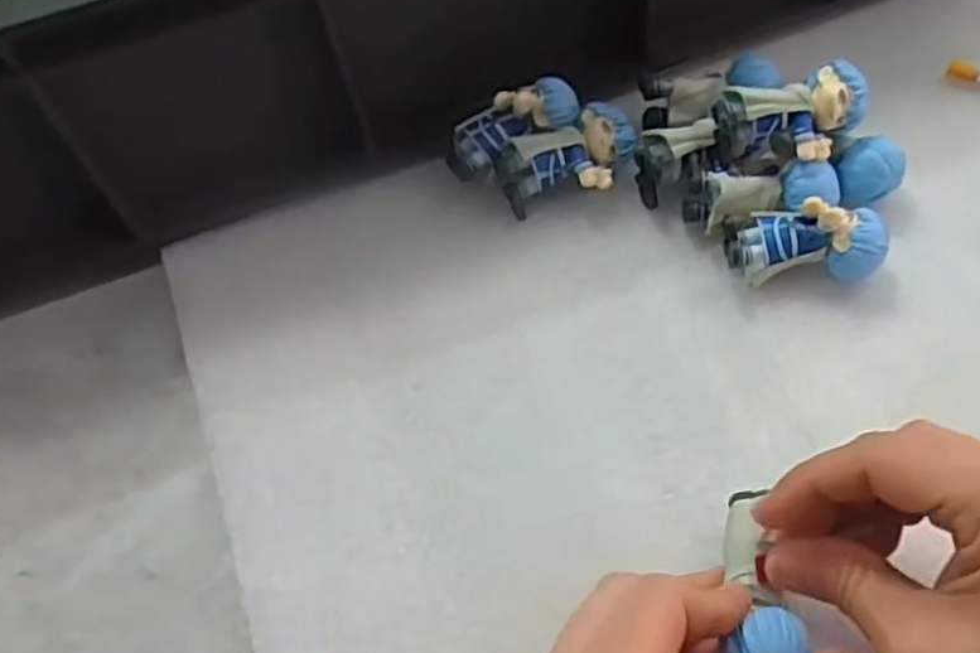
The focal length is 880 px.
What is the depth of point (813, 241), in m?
0.33
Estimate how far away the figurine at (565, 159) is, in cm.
37.8
